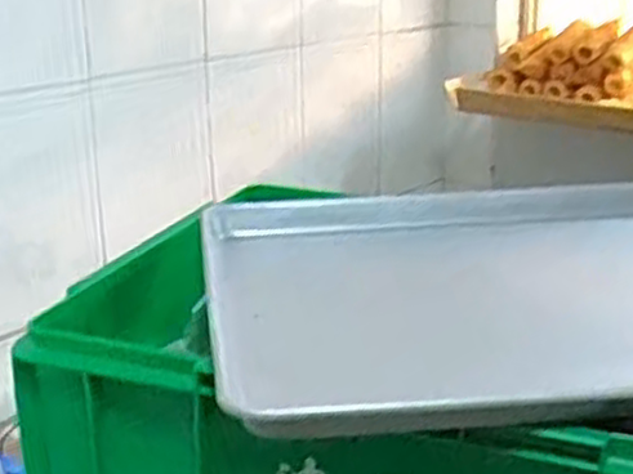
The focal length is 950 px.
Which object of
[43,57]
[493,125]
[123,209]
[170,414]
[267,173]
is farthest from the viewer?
[493,125]

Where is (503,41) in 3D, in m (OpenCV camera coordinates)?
(0.322, -0.337, 1.635)

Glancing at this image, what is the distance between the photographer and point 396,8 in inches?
62.52

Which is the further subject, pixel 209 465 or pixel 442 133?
pixel 442 133

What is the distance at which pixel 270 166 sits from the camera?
1.451 metres

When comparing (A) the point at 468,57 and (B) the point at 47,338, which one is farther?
(A) the point at 468,57

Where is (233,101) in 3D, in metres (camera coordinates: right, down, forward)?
(-0.119, -0.196, 1.366)

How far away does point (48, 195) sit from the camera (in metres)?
1.176

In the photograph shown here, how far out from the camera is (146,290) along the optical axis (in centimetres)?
84.6

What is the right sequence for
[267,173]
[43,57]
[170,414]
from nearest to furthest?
[170,414], [43,57], [267,173]

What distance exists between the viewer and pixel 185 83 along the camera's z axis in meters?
1.282

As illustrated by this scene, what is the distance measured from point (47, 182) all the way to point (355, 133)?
571 mm

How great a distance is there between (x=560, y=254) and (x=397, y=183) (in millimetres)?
624

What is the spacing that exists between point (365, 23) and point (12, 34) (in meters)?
0.668

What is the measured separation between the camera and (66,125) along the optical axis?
1171 millimetres

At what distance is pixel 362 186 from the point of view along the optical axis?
5.276ft

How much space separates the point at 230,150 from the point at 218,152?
0.063 ft

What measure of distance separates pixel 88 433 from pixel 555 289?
0.633m

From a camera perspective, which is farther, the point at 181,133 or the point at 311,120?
the point at 311,120

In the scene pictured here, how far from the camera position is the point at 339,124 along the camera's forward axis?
1.531 metres

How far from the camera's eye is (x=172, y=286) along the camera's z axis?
0.872 meters

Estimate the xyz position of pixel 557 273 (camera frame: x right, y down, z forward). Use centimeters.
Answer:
(28.4, 4.3, 112.0)

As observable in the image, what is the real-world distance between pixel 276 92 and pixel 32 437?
0.813 meters
